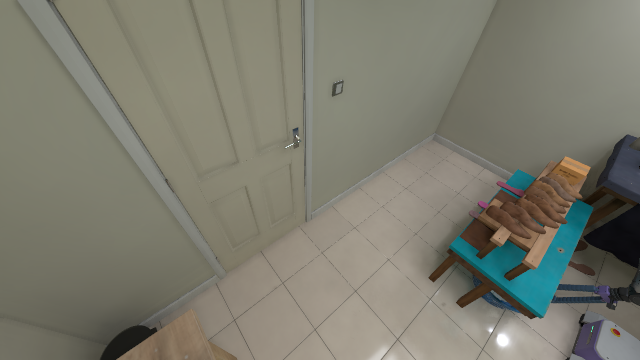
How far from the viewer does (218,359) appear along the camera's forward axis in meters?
1.110

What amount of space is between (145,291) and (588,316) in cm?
296.6

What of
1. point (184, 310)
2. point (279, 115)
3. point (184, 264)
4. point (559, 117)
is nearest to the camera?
point (279, 115)

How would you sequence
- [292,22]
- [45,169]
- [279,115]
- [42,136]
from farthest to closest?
[279,115]
[292,22]
[45,169]
[42,136]

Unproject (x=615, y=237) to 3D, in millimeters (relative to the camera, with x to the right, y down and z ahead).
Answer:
(2021, 393, 1586)

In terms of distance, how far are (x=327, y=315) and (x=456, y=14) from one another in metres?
2.489

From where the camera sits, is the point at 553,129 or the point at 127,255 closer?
the point at 127,255

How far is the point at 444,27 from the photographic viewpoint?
180.8 cm

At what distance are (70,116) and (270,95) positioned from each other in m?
0.725

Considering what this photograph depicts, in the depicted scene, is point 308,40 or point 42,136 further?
point 308,40

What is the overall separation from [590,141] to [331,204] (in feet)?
7.752

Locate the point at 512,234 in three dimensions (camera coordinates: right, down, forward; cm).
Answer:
(110.3, 31.2, 132.9)

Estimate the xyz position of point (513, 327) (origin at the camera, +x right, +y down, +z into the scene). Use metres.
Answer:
(1.388, 1.058, 1.663)

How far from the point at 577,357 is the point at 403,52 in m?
2.289

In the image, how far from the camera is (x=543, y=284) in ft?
4.439

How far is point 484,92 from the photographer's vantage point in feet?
8.194

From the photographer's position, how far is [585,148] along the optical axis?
2.091 m

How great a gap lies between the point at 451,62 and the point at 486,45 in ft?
1.449

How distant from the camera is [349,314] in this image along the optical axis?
1.683m

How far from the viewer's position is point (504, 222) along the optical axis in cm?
135.3

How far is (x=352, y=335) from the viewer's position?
159.5cm

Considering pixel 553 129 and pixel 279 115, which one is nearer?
pixel 279 115

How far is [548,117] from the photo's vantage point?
7.186 ft
